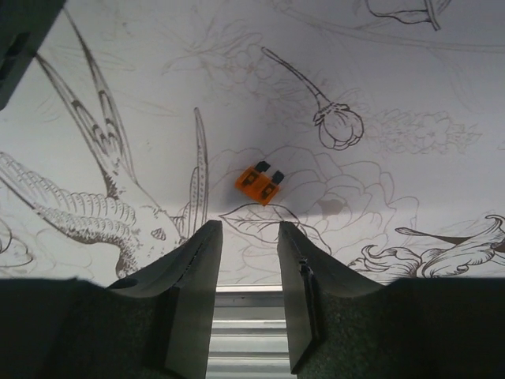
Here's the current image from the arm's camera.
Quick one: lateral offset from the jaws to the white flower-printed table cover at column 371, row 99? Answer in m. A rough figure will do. right by 0.05 m
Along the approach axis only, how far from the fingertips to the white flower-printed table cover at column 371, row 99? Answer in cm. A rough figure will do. ~3 cm
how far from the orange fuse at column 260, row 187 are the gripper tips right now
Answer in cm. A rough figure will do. ~2 cm
